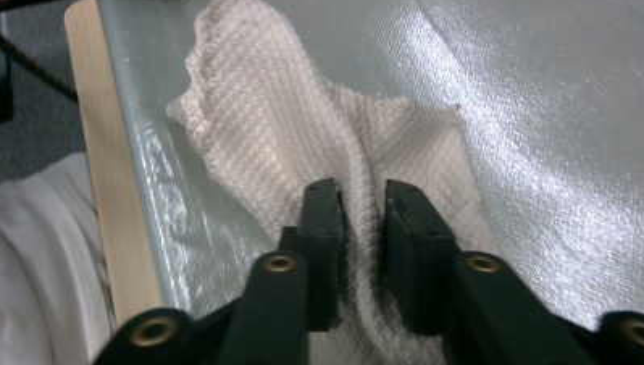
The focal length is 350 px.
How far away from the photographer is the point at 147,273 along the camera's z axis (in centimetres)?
29.3

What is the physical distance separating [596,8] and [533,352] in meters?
0.451

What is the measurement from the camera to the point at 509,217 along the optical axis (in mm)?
284

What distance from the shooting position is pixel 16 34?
3.945 feet

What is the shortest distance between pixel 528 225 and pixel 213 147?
0.829 feet

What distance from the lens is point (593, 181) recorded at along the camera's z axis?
0.291 metres

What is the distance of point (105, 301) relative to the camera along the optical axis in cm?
31.8

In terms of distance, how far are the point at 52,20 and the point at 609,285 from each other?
5.332ft

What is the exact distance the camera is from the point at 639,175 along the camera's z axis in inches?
11.50

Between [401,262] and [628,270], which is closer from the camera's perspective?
[401,262]

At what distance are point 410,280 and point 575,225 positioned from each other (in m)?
0.271

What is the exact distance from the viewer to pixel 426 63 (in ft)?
1.125

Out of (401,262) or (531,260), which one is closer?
(401,262)

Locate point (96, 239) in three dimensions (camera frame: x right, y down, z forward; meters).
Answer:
(-0.227, 0.058, 0.354)

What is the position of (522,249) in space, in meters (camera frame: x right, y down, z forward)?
(0.159, 0.053, 0.274)

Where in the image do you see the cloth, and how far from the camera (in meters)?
[310, 144], 0.158 meters

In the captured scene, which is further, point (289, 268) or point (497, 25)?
point (497, 25)

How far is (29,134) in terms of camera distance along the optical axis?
1.042 meters
